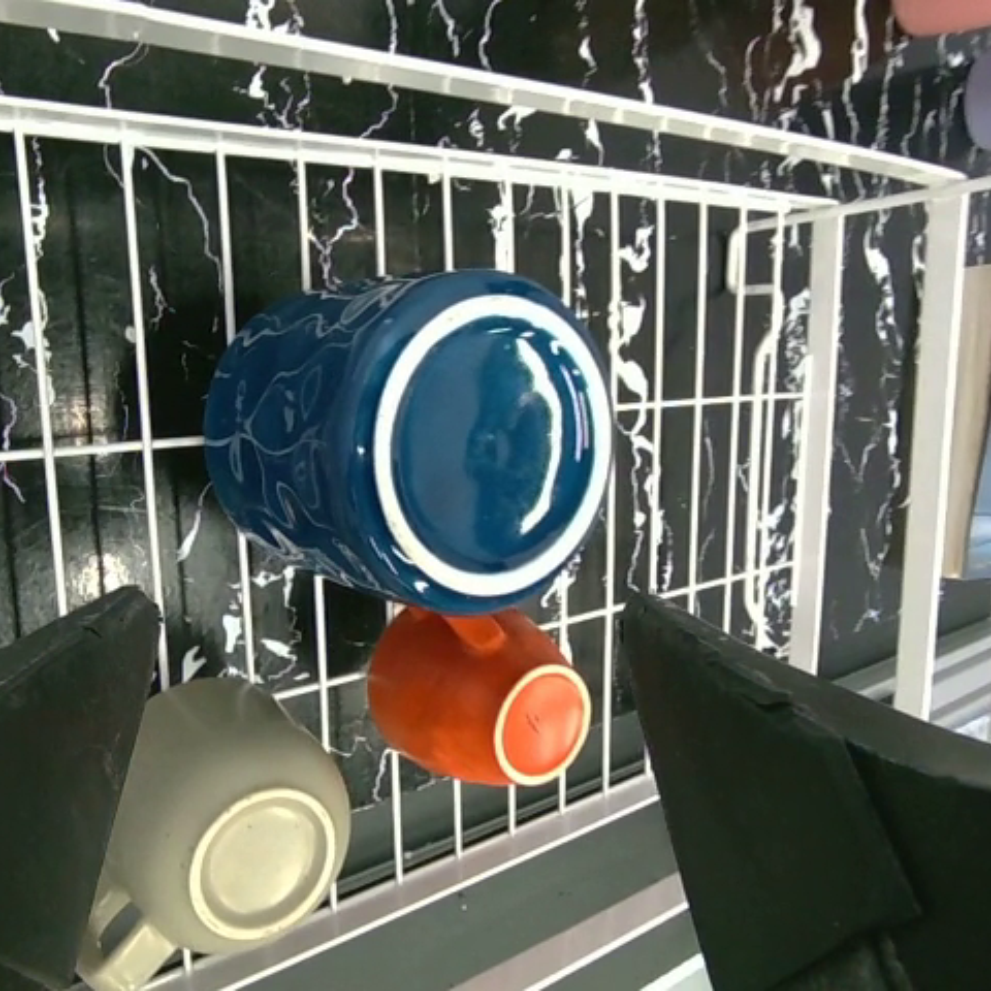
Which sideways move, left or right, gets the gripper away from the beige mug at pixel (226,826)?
right

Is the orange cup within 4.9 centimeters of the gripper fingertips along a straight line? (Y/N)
N

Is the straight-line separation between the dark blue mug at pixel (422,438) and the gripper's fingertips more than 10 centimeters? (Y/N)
N

